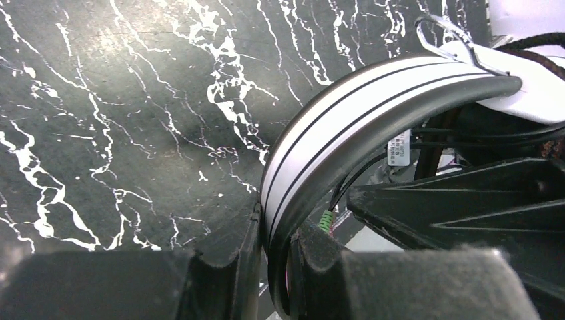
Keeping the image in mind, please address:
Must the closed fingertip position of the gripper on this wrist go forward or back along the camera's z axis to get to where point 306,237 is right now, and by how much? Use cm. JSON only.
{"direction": "back", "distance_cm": 6.3}

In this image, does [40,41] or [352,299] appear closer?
[352,299]

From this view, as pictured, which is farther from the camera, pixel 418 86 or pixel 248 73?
pixel 248 73

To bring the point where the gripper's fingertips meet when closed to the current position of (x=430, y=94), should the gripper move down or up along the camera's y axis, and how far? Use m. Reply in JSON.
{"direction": "up", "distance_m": 0.038}

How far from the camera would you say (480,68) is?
0.099 metres

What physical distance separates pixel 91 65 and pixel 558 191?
0.338 meters

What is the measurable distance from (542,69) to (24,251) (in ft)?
1.309

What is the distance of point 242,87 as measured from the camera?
34.3cm

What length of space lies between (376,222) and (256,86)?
0.884 ft

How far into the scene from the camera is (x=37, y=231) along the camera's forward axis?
0.910 ft

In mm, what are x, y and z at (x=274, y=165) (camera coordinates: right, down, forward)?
(-1, 1, 111)

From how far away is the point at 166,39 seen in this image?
0.958 feet

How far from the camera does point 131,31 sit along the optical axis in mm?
275

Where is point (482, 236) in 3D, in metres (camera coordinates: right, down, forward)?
(0.076, 0.027, 0.106)

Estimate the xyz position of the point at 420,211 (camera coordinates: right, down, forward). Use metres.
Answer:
(0.059, 0.020, 0.118)

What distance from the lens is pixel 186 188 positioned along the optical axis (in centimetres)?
34.0

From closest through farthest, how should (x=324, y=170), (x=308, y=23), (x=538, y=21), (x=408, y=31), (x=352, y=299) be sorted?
(x=352, y=299), (x=324, y=170), (x=308, y=23), (x=408, y=31), (x=538, y=21)

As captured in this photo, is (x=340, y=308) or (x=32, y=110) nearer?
(x=340, y=308)

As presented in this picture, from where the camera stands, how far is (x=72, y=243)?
0.966ft

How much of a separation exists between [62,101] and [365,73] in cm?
28.0

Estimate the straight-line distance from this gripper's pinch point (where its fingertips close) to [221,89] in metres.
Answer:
0.218

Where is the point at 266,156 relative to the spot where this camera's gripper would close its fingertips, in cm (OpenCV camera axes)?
(-1.2, -2.6, 23.1)

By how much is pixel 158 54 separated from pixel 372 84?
26.1 centimetres

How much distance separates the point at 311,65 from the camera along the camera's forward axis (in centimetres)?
38.0

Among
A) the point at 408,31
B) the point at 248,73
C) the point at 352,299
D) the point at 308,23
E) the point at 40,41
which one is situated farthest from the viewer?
the point at 408,31

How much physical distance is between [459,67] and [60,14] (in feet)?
1.010

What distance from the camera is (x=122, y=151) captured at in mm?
296
